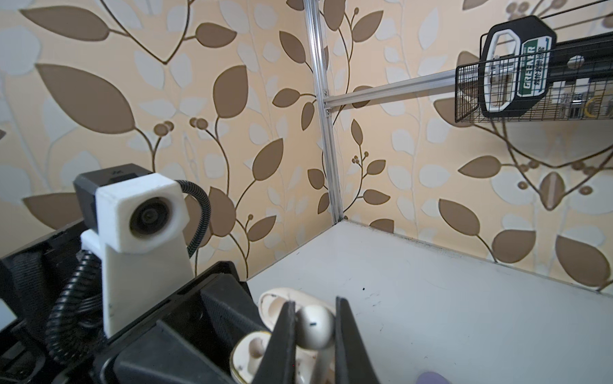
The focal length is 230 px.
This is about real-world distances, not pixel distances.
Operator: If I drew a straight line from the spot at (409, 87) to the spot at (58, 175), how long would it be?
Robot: Around 77.4cm.
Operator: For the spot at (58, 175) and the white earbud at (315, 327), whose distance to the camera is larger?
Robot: The spot at (58, 175).
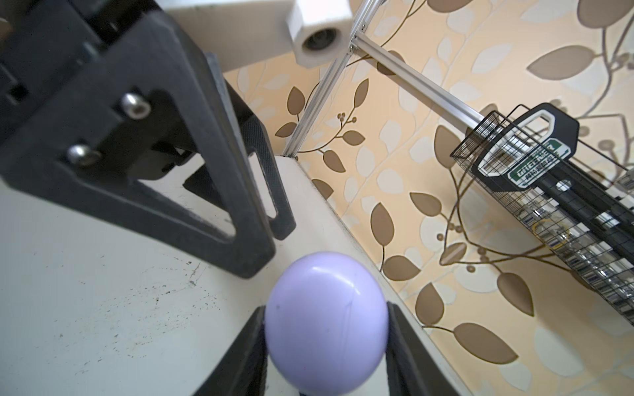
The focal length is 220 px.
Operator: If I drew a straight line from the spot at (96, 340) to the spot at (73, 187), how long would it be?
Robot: Around 27.7cm.
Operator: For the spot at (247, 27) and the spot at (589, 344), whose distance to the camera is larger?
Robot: The spot at (589, 344).
